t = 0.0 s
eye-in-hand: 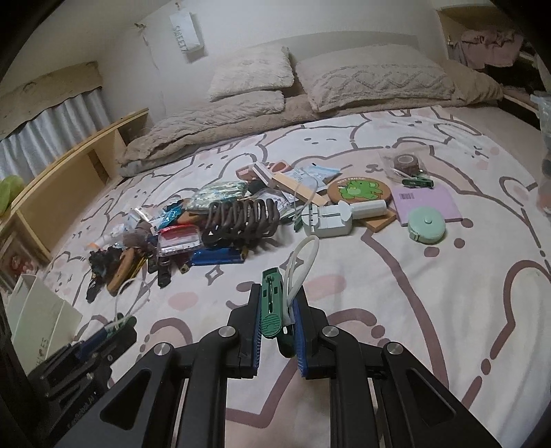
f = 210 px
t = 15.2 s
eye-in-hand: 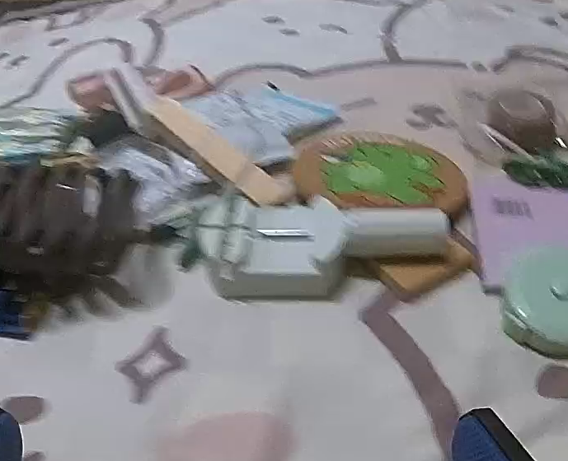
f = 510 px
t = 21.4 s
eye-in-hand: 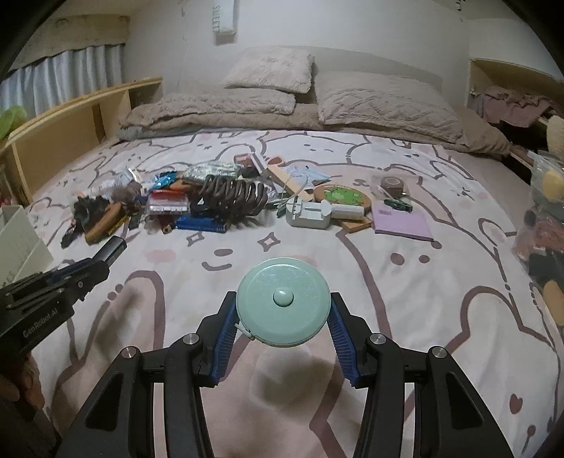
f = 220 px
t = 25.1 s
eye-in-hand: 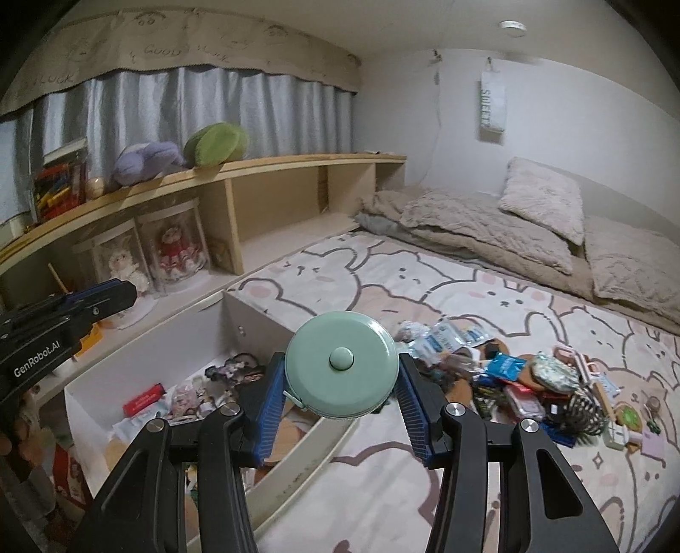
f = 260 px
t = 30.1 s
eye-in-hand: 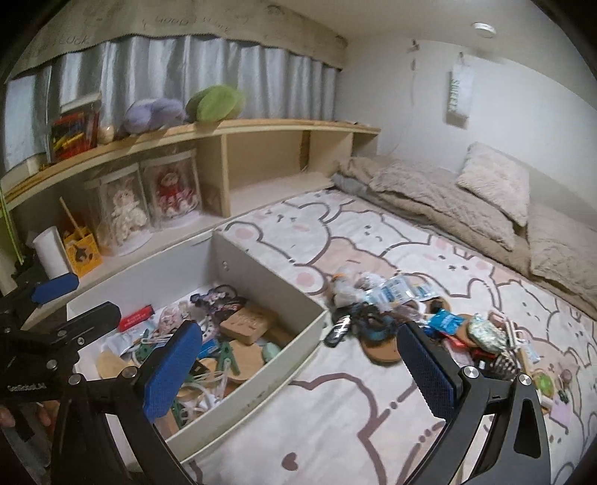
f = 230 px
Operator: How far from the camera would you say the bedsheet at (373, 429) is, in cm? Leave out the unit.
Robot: 24.5
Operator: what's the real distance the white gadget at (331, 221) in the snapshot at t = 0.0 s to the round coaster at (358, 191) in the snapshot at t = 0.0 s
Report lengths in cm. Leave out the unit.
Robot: 7.8
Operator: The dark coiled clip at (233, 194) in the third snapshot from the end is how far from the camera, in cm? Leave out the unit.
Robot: 28.0
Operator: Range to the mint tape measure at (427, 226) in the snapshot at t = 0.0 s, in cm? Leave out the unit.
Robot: 20.1
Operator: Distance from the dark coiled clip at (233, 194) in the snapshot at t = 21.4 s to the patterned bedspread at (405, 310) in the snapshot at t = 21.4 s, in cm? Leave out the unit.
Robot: 24.9
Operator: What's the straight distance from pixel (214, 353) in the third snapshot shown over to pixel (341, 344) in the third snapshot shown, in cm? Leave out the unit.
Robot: 5.3
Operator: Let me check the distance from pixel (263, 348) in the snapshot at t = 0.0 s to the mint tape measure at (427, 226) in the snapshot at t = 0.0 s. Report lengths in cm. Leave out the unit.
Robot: 21.8
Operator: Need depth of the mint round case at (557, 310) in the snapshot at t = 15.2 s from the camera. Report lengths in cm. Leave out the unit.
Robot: 18.4
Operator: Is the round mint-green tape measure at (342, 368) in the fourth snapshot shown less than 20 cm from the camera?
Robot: Yes.
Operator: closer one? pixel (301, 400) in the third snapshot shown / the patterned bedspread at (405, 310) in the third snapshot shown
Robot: pixel (301, 400) in the third snapshot shown
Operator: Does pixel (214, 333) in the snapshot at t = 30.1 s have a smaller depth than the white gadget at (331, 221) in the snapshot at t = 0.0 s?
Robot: No.
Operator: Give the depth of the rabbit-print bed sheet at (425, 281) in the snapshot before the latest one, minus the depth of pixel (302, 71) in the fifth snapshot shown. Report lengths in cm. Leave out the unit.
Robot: -22.1
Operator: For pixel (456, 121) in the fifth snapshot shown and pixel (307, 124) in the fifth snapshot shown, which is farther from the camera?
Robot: pixel (456, 121) in the fifth snapshot shown
